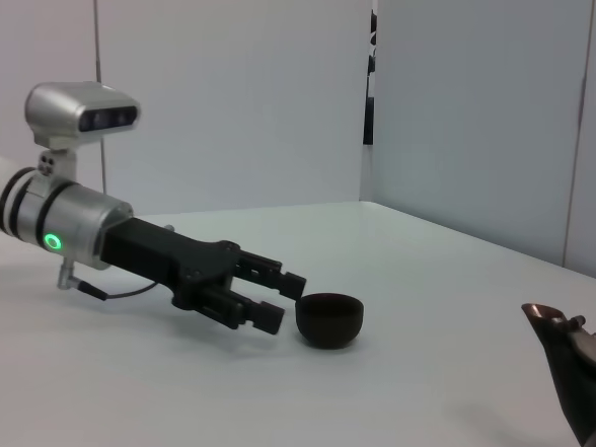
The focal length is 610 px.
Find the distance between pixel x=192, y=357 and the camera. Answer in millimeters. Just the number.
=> 427
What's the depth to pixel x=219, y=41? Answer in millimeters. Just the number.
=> 833
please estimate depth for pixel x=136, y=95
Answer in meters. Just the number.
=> 0.809
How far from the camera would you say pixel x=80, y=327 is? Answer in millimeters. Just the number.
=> 469
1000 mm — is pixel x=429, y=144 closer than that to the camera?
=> Yes.
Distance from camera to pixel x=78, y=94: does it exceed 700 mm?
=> No.
